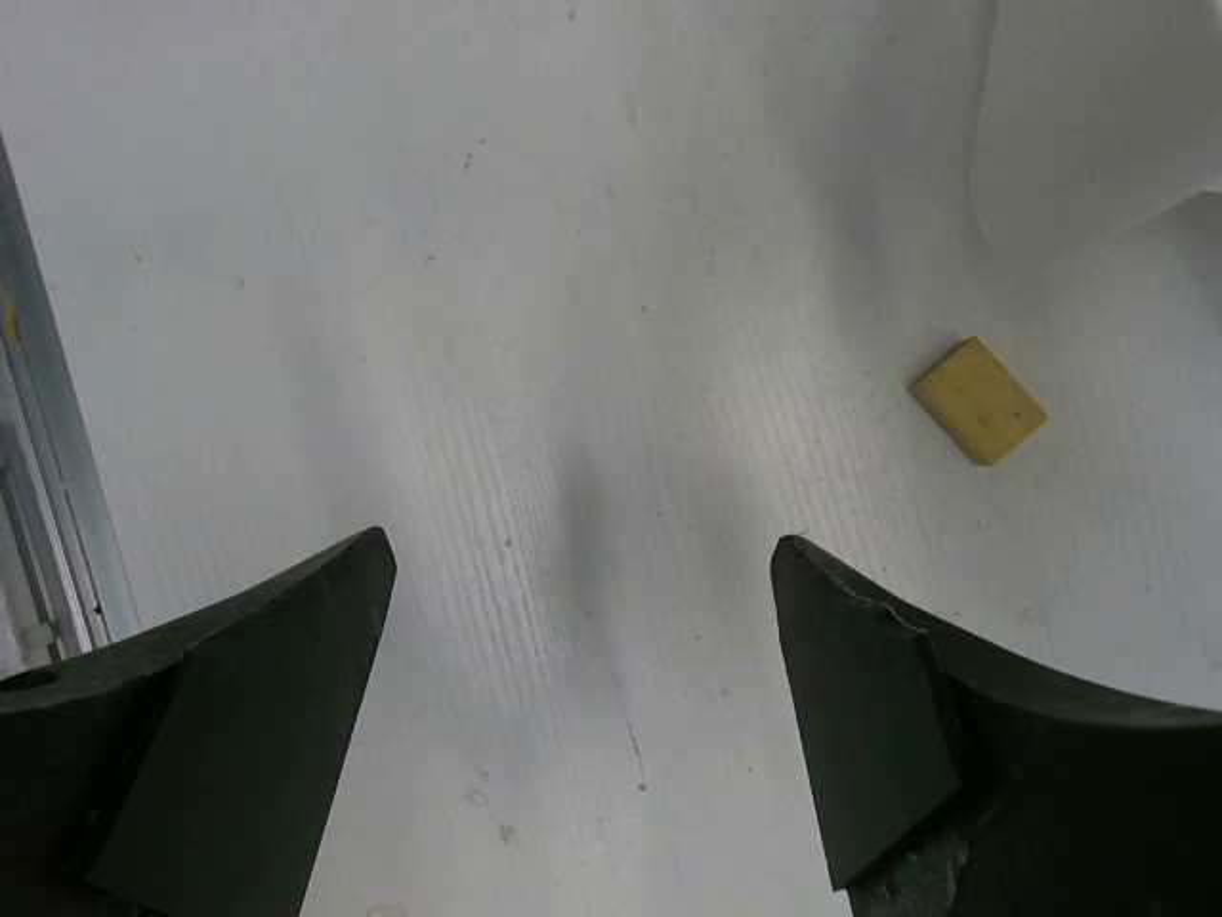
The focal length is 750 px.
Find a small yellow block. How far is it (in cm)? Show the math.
Position in the image: (969, 392)
Edges: (941, 361), (1017, 445)
Apparent span = √((1017 − 941)² + (445 − 361)²) = 113 px
Real span ≈ 3.2 cm
Depth = focal length × real span / apparent span = 750 × 3.2 / 113 = 21.2 cm
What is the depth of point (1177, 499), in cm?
22.2
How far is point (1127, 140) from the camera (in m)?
0.105
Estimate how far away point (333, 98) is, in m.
0.244
